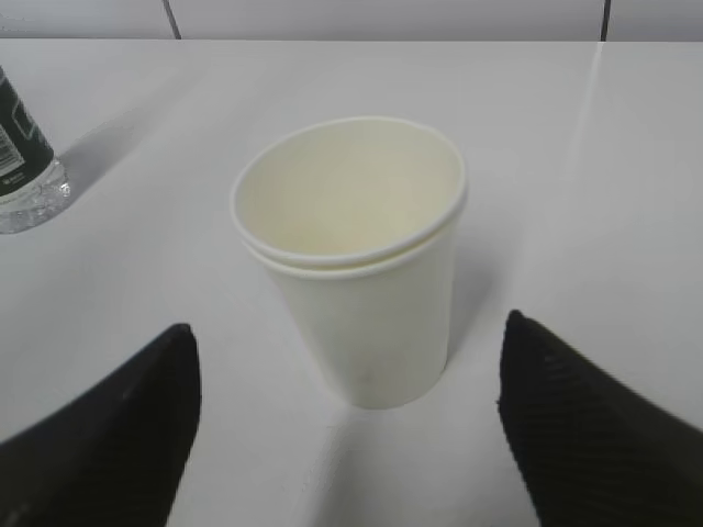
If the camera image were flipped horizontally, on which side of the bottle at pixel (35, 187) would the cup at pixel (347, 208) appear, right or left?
Left.
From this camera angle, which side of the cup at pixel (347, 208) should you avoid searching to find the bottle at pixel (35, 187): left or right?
Right.
